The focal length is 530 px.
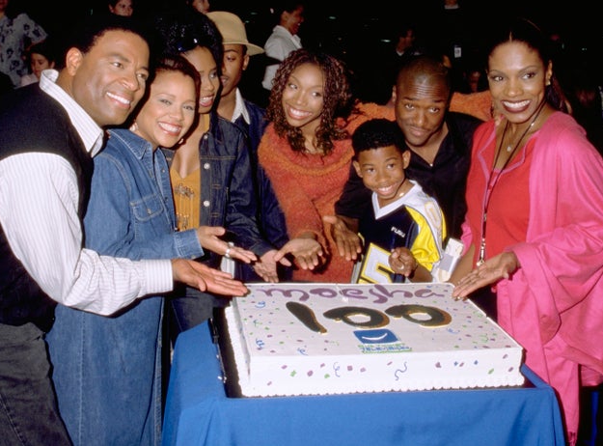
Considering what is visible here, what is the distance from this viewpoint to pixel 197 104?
94.3 inches

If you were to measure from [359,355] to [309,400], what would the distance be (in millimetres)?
181

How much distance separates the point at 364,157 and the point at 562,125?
0.88 meters

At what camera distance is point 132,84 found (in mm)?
1835

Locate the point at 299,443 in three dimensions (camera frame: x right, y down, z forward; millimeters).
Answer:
(-5, 607, 1477)

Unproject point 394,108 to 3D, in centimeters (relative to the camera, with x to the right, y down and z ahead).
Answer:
(50, -62, 291)

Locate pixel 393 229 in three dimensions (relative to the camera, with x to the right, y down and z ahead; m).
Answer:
(0.42, 0.03, 2.44)

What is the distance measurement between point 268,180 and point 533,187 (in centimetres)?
130

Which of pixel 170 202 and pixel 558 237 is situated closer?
pixel 558 237

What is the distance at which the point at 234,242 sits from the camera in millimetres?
2585

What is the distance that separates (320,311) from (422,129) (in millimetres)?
1233

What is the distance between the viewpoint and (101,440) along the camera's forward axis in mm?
1882

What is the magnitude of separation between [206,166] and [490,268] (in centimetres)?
134

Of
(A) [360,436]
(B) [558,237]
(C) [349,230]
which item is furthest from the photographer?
(C) [349,230]

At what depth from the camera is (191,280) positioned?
176 centimetres

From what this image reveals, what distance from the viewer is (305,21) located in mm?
7817

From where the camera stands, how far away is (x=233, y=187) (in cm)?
260

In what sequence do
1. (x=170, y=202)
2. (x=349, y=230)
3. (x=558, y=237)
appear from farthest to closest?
(x=349, y=230) > (x=170, y=202) > (x=558, y=237)

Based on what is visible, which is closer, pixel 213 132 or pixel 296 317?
pixel 296 317

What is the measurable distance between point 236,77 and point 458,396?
2.17m

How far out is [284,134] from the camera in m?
2.78

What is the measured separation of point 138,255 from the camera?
6.30 feet

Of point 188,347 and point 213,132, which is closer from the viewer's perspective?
point 188,347
